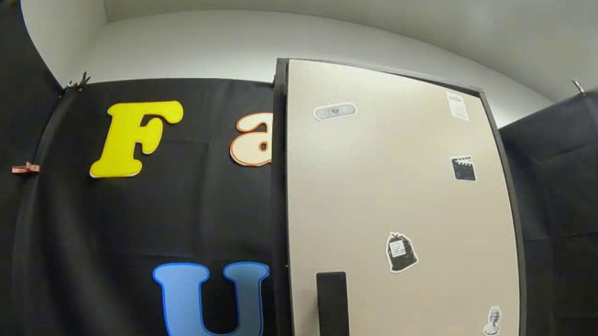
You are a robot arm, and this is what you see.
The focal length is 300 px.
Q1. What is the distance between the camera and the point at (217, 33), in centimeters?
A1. 129.1 cm

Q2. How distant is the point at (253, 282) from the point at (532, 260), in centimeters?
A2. 114.1 cm

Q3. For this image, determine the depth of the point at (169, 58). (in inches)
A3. 44.3 in

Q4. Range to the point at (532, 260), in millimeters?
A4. 900 mm

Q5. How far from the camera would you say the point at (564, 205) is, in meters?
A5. 0.872 m

